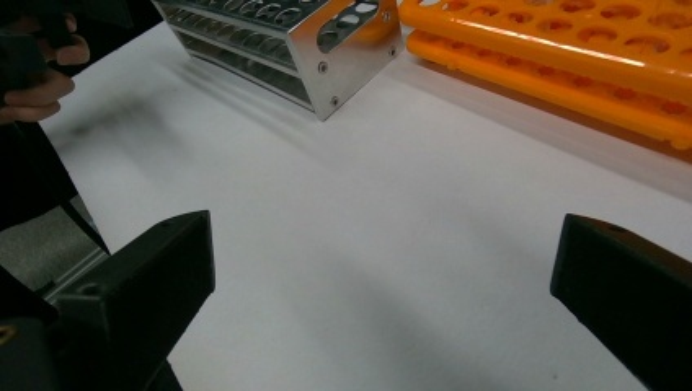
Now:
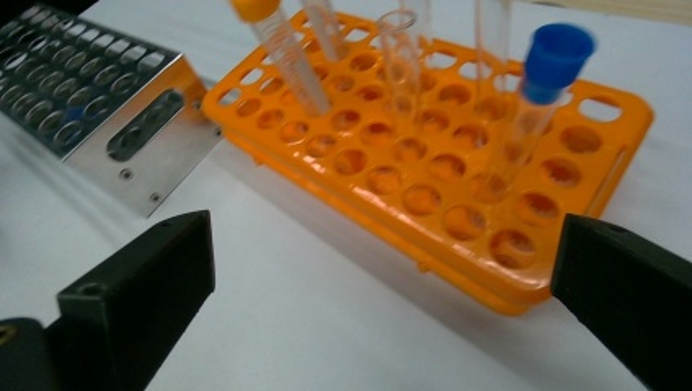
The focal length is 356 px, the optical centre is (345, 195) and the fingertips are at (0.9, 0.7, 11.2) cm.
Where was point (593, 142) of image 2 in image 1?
out of view
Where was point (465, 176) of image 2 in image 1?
out of view
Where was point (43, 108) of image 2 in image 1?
[255, 4]
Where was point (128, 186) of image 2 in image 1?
[320, 80]
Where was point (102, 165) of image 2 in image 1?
[310, 50]
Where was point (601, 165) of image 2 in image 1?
out of view
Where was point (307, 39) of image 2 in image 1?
out of view
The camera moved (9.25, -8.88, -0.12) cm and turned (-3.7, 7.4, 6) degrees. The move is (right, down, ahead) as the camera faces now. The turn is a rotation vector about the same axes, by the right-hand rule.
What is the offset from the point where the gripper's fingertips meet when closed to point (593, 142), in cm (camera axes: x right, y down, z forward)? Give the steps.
In image 1: out of view, so can't triangulate
Estimated depth ≈ 17.0 cm
Right of the camera = (x − centre x) × depth ÷ focal length = (593 − 345) × 17.0 ÷ 356 = 11.8 cm
Down from the camera = (y − centre y) × depth ÷ focal length = (142 − 195) × 17.0 ÷ 356 = -2.5 cm
Offset = (right, down, depth) − fingertips = (11.8, -2.5, 17.0) − (0.9, 0.7, 11.2) = (10.9, -3.2, 5.8) cm
Between the fingers? no
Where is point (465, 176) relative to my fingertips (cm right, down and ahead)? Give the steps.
In image 1: out of view, so can't triangulate
Estimated depth ≈ 17.1 cm
Right of the camera = (x − centre x) × depth ÷ focal length = (465 − 345) × 17.1 ÷ 356 = 5.8 cm
Down from the camera = (y − centre y) × depth ÷ focal length = (176 − 195) × 17.1 ÷ 356 = -0.9 cm
Offset = (right, down, depth) − fingertips = (5.8, -0.9, 17.1) − (0.9, 0.7, 11.2) = (4.9, -1.6, 5.9) cm
Between the fingers? no
